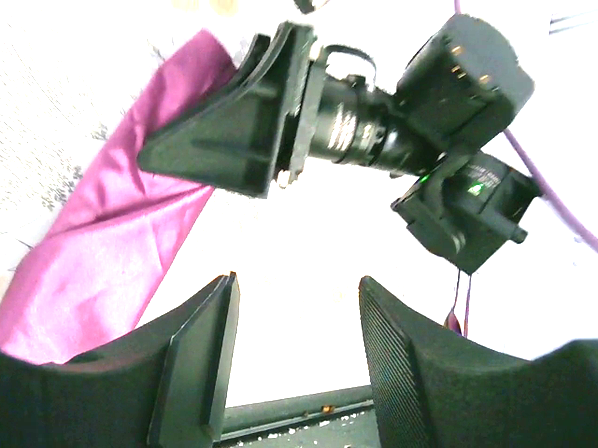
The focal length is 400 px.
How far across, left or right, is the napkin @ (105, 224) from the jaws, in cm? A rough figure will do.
left by 13
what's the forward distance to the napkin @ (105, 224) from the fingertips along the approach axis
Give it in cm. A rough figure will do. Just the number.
9
